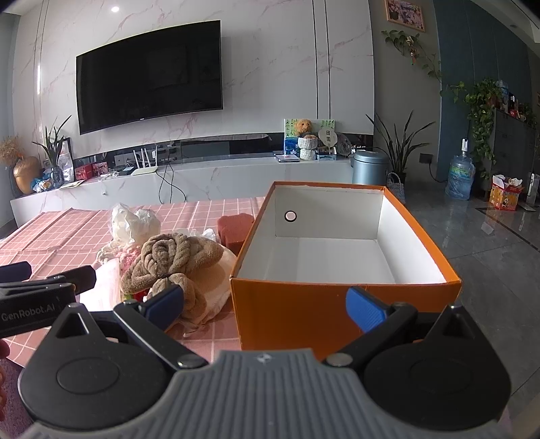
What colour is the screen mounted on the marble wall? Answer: Black
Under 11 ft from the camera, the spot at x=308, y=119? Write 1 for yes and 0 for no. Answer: 1
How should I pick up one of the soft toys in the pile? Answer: Grip its body gently and lift
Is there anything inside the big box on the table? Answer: No, the box is open and empty.
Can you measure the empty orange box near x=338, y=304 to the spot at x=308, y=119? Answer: approx. 5.9 ft
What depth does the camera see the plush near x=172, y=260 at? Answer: approx. 1.0 ft
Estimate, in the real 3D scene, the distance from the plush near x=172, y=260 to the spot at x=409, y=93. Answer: approx. 7.4 ft
